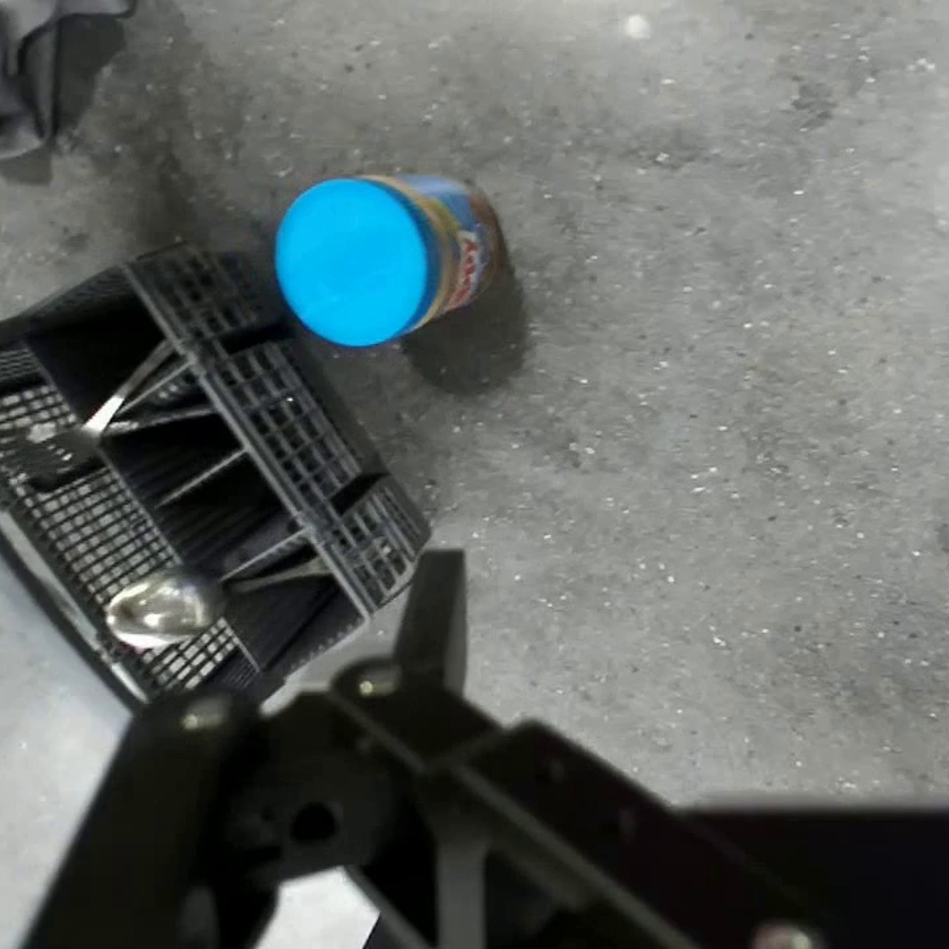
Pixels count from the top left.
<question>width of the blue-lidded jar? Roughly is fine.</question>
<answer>around 0.07 m</answer>
